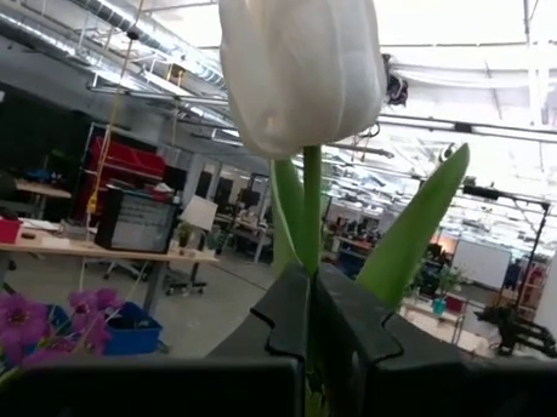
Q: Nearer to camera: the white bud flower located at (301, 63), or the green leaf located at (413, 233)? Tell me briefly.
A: The white bud flower, by the look of it.
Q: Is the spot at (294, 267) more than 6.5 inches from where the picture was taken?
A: No.
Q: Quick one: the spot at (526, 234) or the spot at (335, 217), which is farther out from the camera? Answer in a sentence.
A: The spot at (335, 217) lies farther out.
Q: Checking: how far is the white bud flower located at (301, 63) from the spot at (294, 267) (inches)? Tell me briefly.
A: Close to 2.0 inches.
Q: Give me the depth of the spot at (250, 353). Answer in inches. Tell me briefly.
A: Roughly 2.3 inches.
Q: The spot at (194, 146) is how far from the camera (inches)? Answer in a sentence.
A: That's 208.6 inches.
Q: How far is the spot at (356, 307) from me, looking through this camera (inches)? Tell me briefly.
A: 3.0 inches from the camera.
